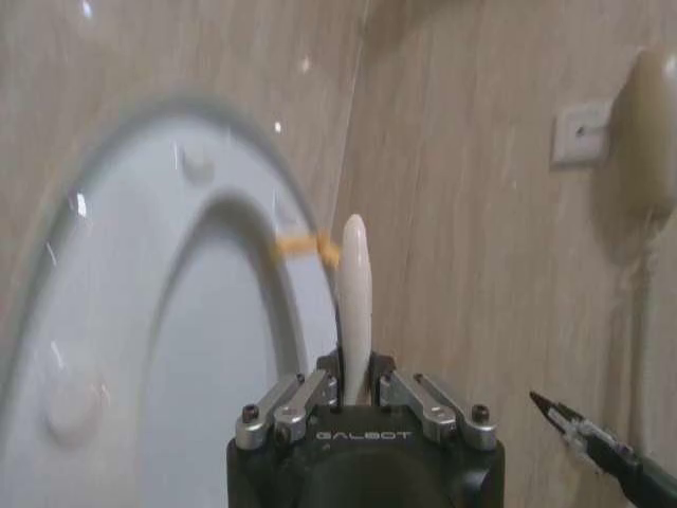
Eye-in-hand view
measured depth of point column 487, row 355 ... 0.654 m
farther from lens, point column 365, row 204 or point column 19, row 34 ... point column 365, row 204
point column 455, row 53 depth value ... 0.834 m
